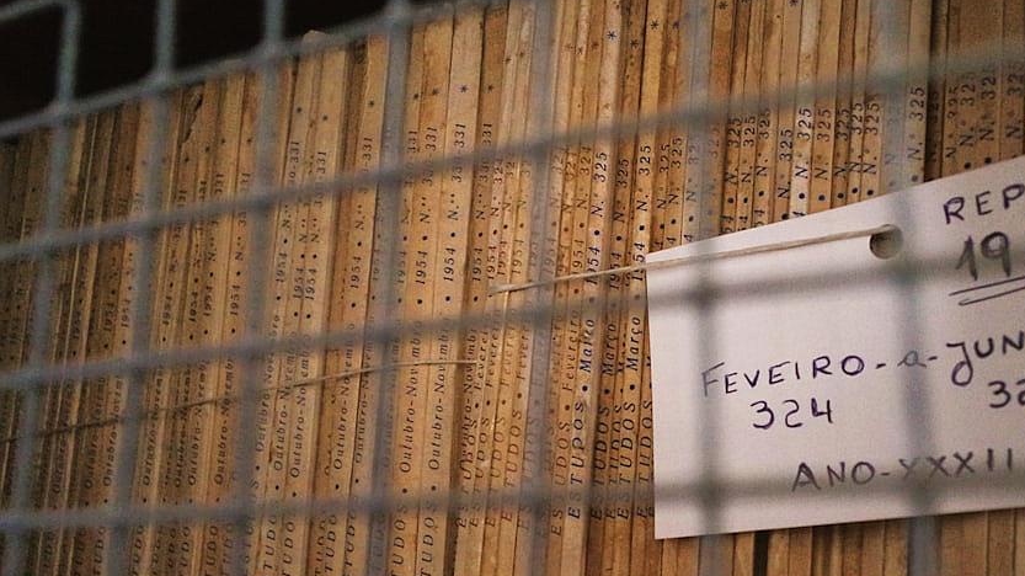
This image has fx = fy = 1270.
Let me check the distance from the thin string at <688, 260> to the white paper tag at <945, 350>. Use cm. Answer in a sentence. The white paper tag at <945, 350> lies at a distance from the thin string at <688, 260> of about 11 centimetres.
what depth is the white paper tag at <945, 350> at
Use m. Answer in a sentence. From where the picture was taken, the white paper tag at <945, 350> is about 0.34 metres away.
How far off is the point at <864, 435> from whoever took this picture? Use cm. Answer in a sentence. The camera is separated from the point at <864, 435> by 36 centimetres.
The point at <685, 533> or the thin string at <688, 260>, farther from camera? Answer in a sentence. Of the two, the point at <685, 533> and the thin string at <688, 260>, the farther is the point at <685, 533>.
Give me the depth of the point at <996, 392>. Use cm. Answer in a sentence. The point at <996, 392> appears at a camera distance of 34 centimetres.
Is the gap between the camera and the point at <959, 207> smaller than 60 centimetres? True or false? True
